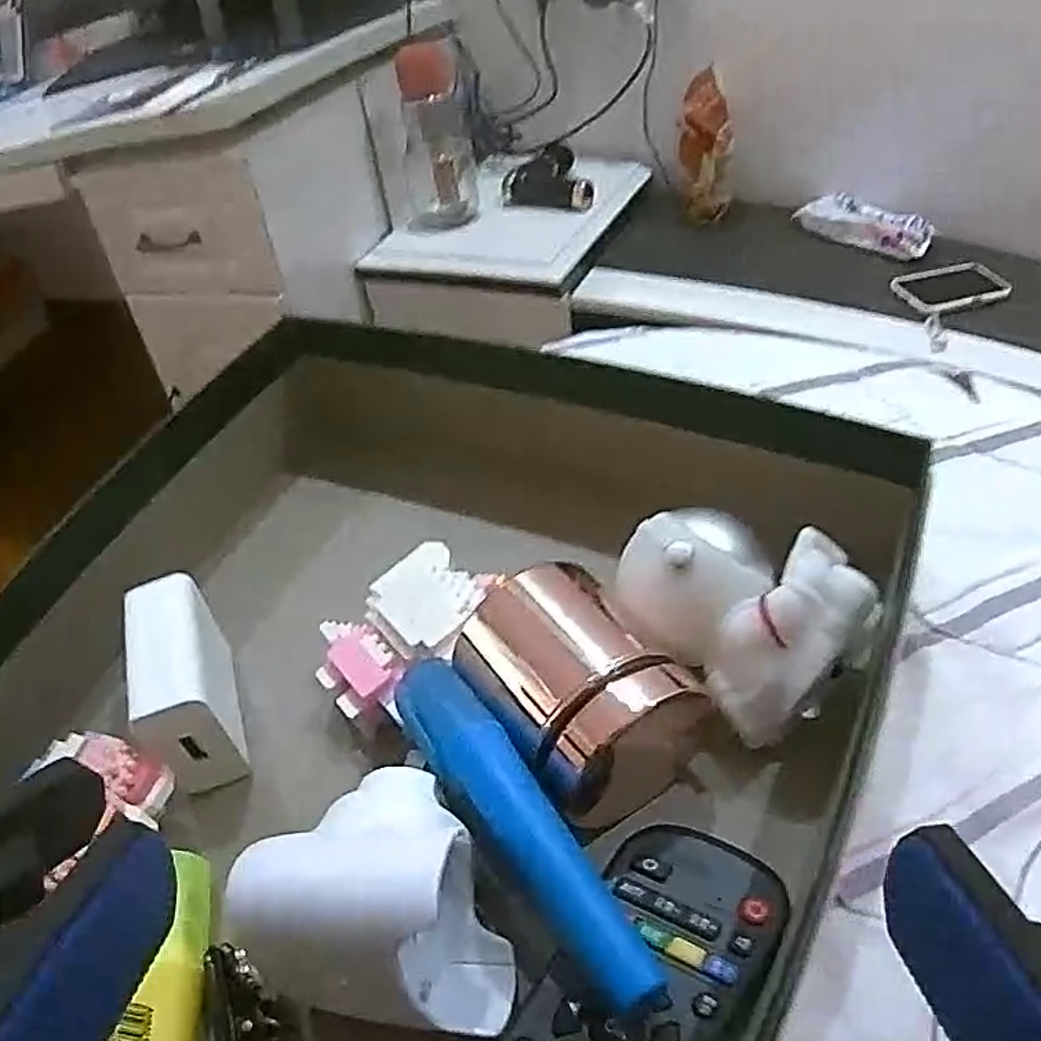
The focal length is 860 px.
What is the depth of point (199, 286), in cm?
97.1
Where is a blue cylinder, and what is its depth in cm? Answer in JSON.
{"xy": [459, 739], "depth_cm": 19.0}
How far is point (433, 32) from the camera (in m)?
1.047
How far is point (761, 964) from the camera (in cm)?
17.0
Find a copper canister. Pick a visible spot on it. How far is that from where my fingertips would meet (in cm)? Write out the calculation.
Where the fingertips would meet: pixel (530, 827), depth: about 12.9 cm
Copper canister: pixel (605, 720), depth: about 18.2 cm
Forward = object depth - fingertip depth = 18.2 - 12.9 = 5.3 cm
Right of the fingertips: about 1.7 cm
Down from the fingertips: about -0.9 cm
Straight-line distance = sqrt(forward^2 + right^2 + down^2) = sqrt(5.3^2 + 1.7^2 + (-0.9)^2) = 5.6 cm
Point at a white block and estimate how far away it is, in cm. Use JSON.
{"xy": [184, 708], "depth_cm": 20.2}
